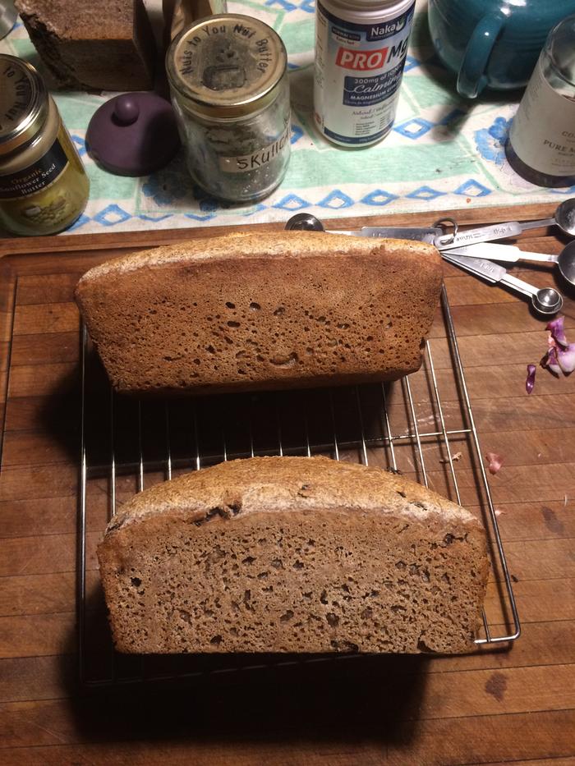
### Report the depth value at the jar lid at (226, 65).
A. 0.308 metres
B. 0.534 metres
B. 0.534 metres

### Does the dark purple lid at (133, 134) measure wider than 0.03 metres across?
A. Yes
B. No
A. Yes

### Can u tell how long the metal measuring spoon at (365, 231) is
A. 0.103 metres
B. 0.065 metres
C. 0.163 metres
A. 0.103 metres

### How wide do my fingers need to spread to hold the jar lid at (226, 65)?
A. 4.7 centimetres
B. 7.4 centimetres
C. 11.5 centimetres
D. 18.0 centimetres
B. 7.4 centimetres

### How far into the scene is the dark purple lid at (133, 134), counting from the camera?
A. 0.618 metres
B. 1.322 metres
A. 0.618 metres

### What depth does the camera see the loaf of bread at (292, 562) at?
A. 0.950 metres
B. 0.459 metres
B. 0.459 metres

